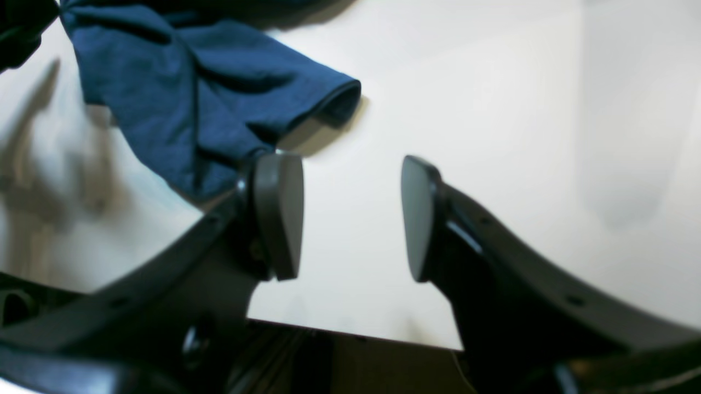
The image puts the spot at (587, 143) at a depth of 228 mm.
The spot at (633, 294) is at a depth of 211 mm.
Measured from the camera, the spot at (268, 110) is 225 mm away.
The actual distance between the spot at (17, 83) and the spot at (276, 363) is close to 418 mm.
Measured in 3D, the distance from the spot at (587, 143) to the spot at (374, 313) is 207 mm.
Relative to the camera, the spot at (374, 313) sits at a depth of 211 mm.
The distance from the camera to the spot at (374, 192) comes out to 224 mm.
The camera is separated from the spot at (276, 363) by 430 mm.
